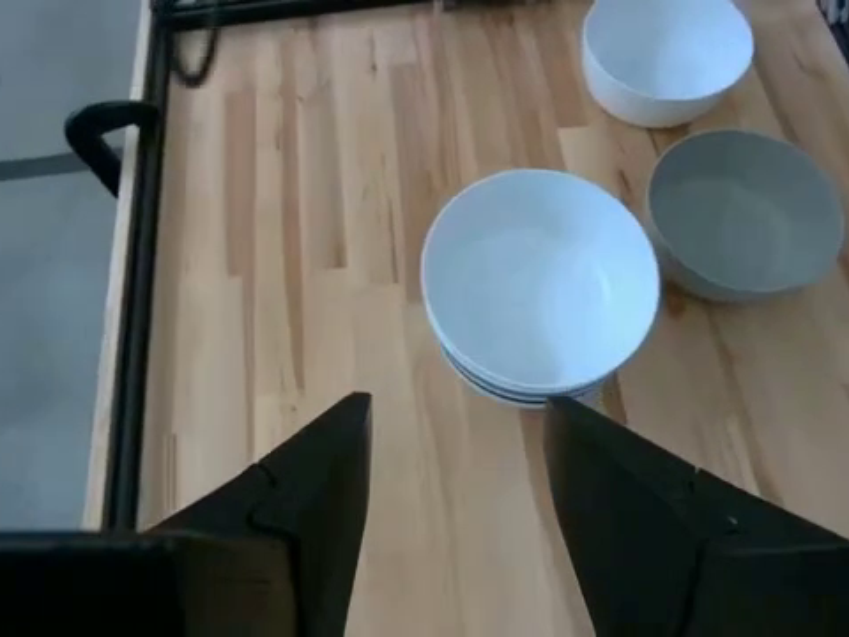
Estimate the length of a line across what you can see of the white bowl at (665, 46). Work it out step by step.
Physical span ≈ 15.5 cm
Edges: (582, 63), (749, 63)
Span in the image = 749 − 582 = 167 px
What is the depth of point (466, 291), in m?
0.38
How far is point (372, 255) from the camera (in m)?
0.54
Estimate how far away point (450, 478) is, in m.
0.47
